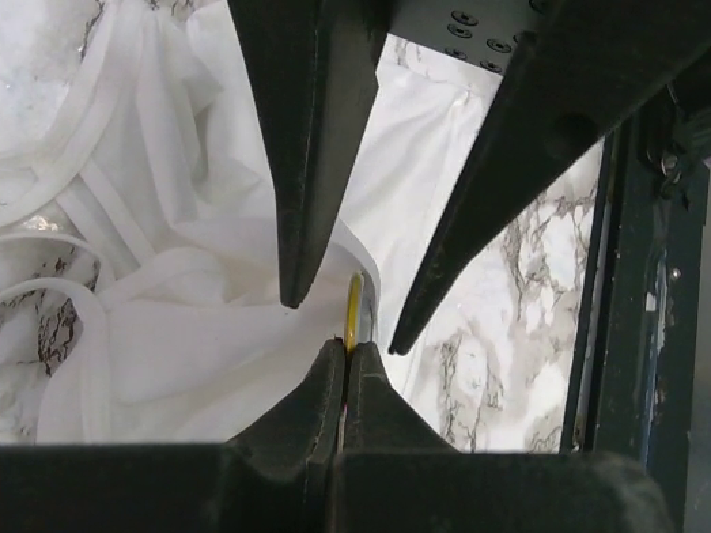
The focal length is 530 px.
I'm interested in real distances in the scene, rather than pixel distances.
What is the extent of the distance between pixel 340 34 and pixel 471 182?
0.117ft

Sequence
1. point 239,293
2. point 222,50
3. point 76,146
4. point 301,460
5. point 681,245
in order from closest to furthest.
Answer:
point 301,460, point 239,293, point 76,146, point 222,50, point 681,245

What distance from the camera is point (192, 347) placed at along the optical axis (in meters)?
0.19

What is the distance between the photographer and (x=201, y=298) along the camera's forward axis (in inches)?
7.75

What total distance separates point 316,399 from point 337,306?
0.250 ft

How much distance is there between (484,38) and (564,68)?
57mm

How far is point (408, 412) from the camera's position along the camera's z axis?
93 millimetres

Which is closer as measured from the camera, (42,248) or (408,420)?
(408,420)

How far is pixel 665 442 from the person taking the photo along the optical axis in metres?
0.41

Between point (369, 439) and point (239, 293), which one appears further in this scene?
point (239, 293)

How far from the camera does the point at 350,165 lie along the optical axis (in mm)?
146

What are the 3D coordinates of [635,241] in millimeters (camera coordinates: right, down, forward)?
(235, -21, 437)

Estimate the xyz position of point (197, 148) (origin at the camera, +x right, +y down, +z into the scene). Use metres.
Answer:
(-0.067, -0.050, 0.230)

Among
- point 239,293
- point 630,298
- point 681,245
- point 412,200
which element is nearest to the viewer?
point 239,293

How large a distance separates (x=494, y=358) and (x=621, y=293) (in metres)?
0.16

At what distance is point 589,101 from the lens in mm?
78

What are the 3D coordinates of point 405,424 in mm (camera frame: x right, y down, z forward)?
(8, 26, 86)

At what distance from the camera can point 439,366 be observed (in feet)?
1.01

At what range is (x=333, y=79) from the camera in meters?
0.10

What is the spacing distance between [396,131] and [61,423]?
0.726 feet

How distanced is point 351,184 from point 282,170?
17.9 centimetres

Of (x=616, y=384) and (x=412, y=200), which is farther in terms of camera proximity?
(x=616, y=384)

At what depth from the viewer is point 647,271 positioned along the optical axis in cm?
44.0
